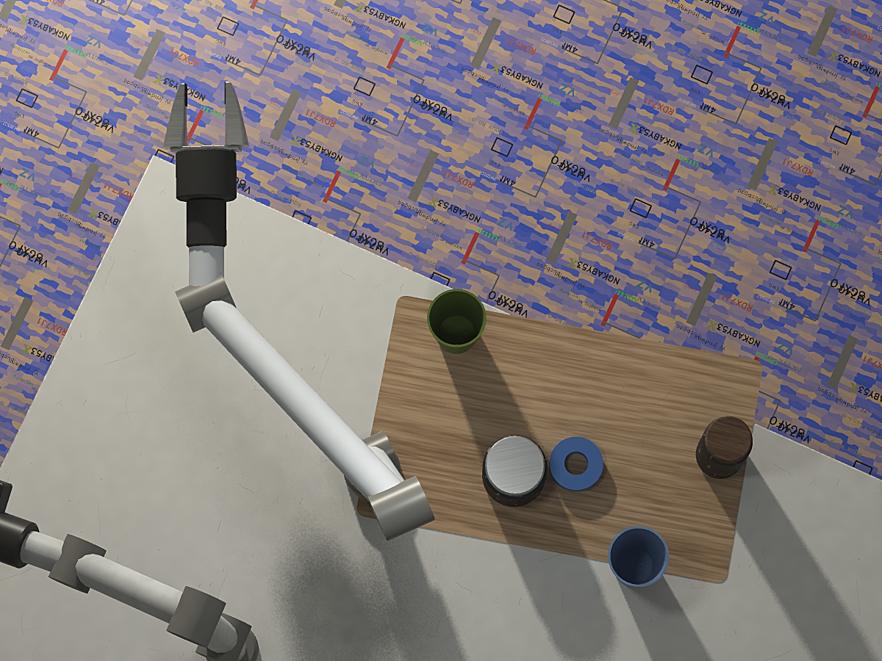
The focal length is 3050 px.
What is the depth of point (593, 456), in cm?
407.0
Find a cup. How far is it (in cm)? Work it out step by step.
Position in the image: (638, 556)
Opposite edges: (608, 556), (668, 556)
Span in pixels = 668 - 608 = 60 px
Real span ≈ 8.3 cm
Distance from the camera = focal length × real span / span in pixels = 3050 × 8.3 / 60 = 421.9 cm
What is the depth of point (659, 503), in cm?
407.6
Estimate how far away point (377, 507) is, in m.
3.64
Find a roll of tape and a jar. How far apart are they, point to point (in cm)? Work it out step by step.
Roll of tape: at (569, 478), depth ≈ 406.4 cm
Jar: at (514, 471), depth ≈ 398.8 cm
Difference across the image ≈ 7.6 cm
Depth difference = 406.4 - 398.8 = 7.6 cm
Straight-line distance = √(difference across the image² + depth difference²) = √(7.6² + 7.6²) = 10.7 cm
